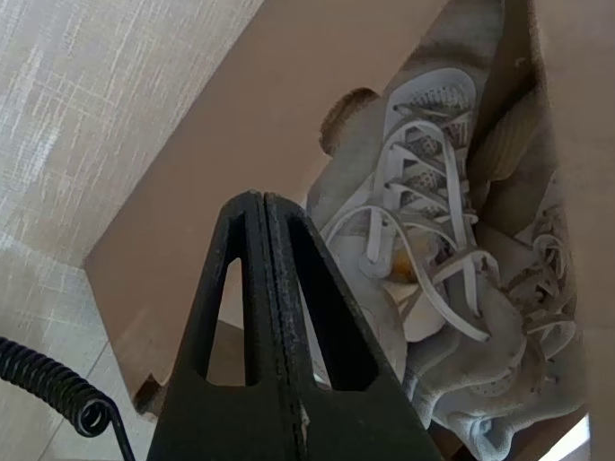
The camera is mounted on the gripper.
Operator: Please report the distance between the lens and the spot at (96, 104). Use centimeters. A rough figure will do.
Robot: 33 centimeters
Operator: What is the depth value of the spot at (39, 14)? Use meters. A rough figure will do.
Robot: 0.29 meters
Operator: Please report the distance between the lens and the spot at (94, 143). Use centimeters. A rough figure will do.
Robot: 34 centimeters
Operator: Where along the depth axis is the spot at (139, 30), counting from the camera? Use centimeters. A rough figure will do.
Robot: 33 centimeters
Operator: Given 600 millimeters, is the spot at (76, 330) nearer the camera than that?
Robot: yes
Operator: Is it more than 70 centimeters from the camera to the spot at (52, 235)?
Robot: no
